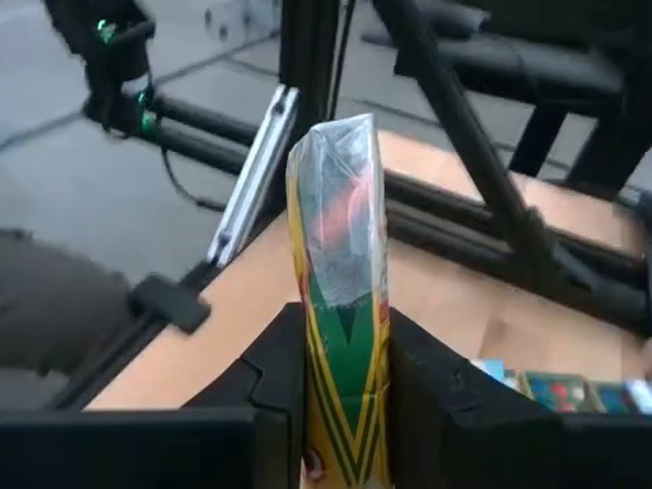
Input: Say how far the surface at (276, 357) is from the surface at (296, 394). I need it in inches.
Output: It comes to 0.3 in.
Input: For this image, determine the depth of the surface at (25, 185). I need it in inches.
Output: The surface at (25, 185) sits about 62.1 in away.
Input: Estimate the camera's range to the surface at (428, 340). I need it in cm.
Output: Around 8.6 cm.
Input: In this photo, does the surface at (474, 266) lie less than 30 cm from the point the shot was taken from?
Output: no
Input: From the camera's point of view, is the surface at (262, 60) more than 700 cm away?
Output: no
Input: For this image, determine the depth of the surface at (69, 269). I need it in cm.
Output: Around 58.1 cm.
